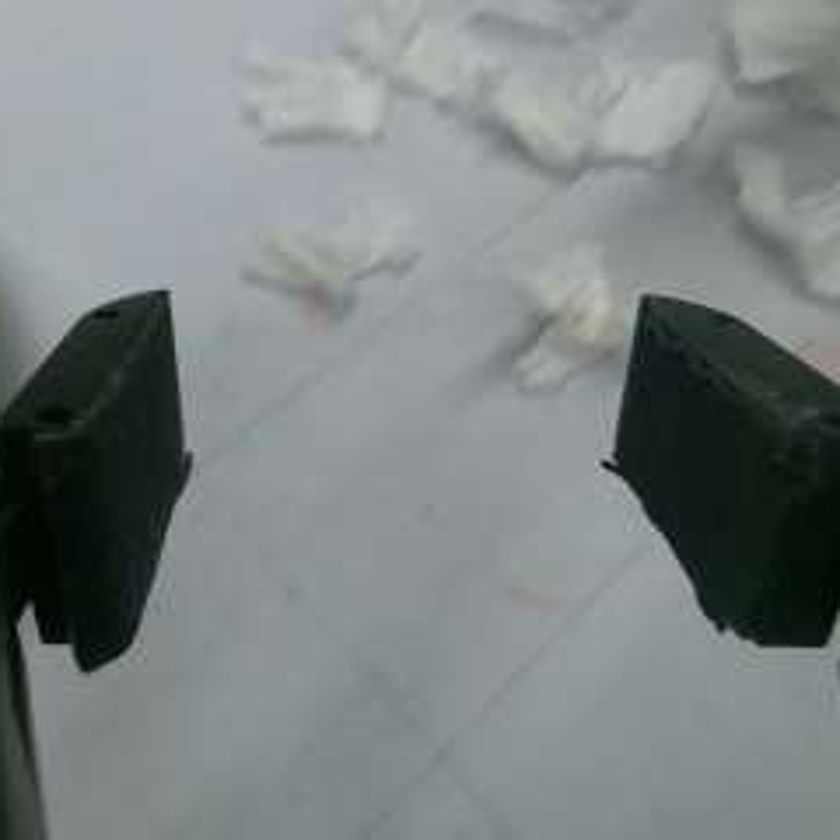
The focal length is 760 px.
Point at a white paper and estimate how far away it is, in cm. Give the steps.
Pixel: (313, 99)
Opposite edges: (246, 92), (383, 92)
Size in the image = 383 - 246 = 137 px
True size ≈ 4.8 cm
Depth = focal length × true size / size in the image = 760 × 4.8 / 137 = 26.6 cm
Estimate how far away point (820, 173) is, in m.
0.242
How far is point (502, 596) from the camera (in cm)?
18.3
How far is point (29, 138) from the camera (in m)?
0.264
